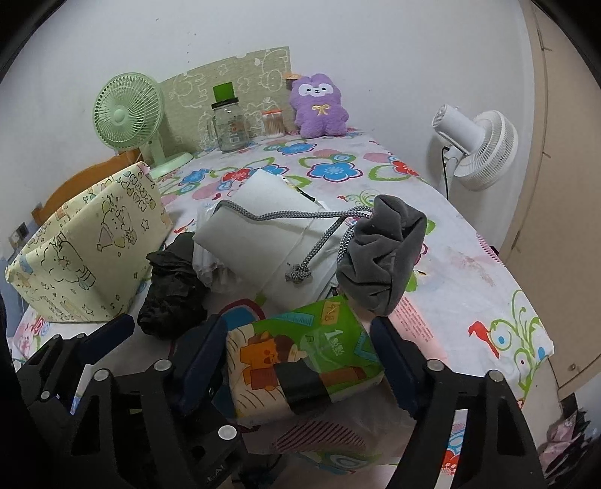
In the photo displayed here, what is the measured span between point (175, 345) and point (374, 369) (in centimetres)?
13.1

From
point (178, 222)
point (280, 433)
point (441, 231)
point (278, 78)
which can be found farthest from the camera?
point (278, 78)

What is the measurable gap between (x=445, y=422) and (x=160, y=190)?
54.3 centimetres

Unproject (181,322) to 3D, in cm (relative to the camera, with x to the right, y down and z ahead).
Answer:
(-7.9, 4.4, 13.7)

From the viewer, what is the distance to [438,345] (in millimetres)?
107

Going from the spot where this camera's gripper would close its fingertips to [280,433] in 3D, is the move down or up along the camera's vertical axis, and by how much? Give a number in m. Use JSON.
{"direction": "down", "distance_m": 0.052}

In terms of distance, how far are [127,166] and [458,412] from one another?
0.959 metres

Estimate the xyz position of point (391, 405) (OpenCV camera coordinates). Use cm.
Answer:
(4.8, 7.6, 9.5)

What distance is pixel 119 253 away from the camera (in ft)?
0.535

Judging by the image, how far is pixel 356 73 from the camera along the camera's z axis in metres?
0.518

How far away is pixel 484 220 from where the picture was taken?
0.880 meters

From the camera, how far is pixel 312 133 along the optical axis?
0.512 metres

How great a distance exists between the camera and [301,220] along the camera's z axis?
0.144 m

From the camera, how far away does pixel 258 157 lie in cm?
44.9

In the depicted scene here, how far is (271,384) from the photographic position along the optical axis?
0.092m

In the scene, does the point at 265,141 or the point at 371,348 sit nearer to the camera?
the point at 371,348

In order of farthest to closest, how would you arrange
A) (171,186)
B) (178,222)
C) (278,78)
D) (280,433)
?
(278,78)
(171,186)
(178,222)
(280,433)

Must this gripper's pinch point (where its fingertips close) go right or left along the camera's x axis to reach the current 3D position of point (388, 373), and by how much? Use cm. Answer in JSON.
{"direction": "right", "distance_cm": 3.6}

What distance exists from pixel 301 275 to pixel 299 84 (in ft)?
1.977

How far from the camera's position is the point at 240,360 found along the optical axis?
103 mm

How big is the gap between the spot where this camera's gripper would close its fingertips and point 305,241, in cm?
4.9

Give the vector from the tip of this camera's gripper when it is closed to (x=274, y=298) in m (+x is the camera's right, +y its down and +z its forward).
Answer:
(-0.016, -0.011, 0.012)

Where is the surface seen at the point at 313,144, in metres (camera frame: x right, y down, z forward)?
(0.032, -0.250, 0.469)

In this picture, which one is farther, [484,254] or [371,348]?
[484,254]

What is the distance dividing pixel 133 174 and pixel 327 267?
22.1 cm

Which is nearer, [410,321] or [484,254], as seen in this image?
[410,321]

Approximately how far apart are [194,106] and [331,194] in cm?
61.4
